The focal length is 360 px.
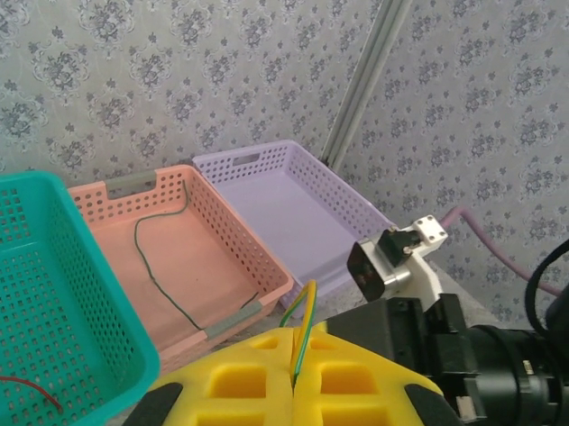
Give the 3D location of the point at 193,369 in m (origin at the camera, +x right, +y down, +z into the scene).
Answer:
(-0.018, 0.031, 0.069)

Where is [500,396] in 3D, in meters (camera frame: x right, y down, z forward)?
(0.113, 0.096, 0.181)

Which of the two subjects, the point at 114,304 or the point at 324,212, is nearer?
the point at 114,304

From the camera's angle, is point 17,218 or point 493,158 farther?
point 493,158

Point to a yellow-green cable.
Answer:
[308,311]

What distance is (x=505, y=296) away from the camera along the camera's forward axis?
2.302 ft

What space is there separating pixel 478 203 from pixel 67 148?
0.737 m

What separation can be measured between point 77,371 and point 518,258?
2.436 feet

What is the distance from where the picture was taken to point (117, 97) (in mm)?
521

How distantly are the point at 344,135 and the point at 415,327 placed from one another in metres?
0.766

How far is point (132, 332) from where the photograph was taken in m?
0.351

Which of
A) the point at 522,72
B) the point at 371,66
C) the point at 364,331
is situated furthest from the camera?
the point at 371,66

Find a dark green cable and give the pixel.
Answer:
(155, 282)

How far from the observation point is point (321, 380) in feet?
0.228

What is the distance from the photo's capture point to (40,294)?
456 mm

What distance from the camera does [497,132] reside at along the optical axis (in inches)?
25.41

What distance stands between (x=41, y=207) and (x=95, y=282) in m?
0.170

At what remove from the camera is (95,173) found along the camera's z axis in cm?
57.7

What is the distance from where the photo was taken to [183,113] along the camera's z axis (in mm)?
606
